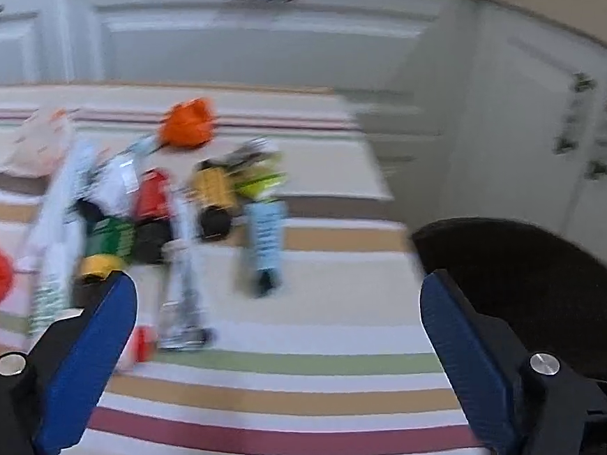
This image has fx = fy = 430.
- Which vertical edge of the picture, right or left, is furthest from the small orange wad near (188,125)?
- Right.
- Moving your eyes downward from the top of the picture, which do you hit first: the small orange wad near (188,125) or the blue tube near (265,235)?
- The small orange wad.
